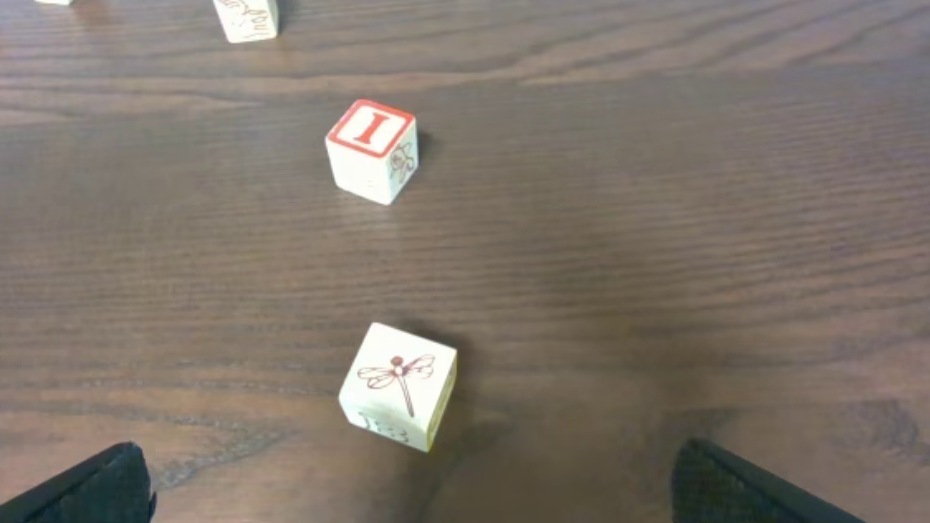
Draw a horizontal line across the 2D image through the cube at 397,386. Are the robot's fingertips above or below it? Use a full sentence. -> The robot's fingertips appear below the cube at 397,386 in the 2D image.
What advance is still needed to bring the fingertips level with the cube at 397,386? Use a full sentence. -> In the gripper's forward direction, the gap from the tips to the cube at 397,386 measures 0.071 metres.
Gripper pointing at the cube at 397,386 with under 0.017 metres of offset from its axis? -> no
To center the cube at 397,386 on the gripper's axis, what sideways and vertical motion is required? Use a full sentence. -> To center the cube at 397,386 on the tool axis, the gripper moves 0.002 metres left and 0.029 metres down.
